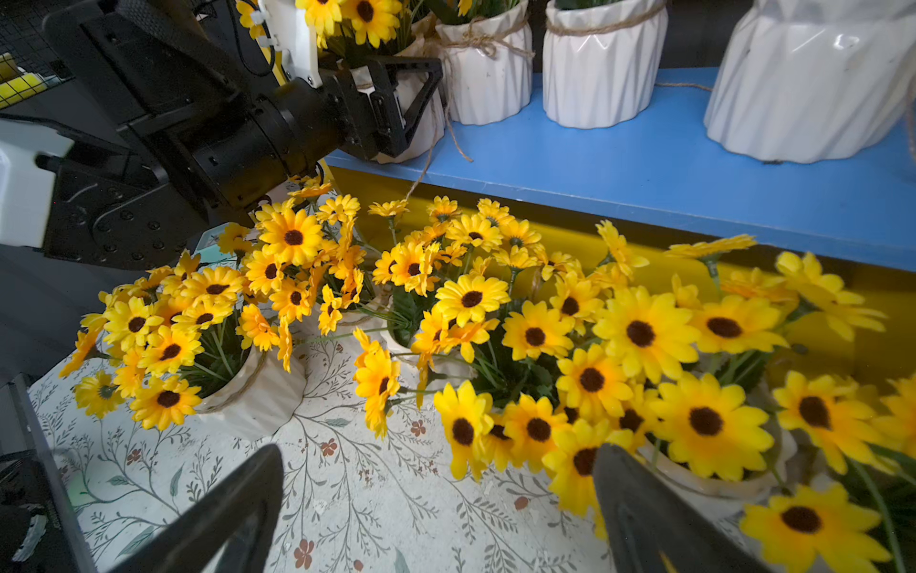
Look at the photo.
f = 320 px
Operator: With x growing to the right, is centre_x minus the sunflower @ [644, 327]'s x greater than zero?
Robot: no
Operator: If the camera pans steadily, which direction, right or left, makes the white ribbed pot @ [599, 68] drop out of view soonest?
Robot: left
